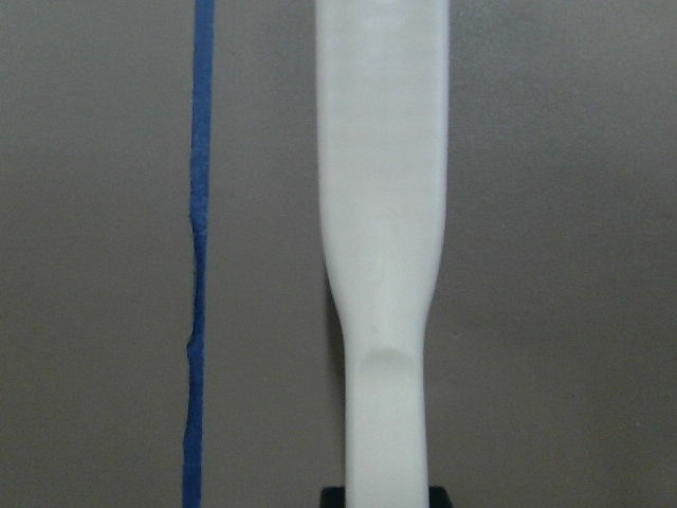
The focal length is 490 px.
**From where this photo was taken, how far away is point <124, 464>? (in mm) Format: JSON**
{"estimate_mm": 247}

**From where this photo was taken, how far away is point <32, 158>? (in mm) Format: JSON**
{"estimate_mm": 252}

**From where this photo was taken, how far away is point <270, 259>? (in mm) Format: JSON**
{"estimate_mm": 234}

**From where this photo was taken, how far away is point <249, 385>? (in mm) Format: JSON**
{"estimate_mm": 237}

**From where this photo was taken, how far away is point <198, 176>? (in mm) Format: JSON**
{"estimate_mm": 238}

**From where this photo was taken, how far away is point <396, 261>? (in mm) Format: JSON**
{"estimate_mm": 154}

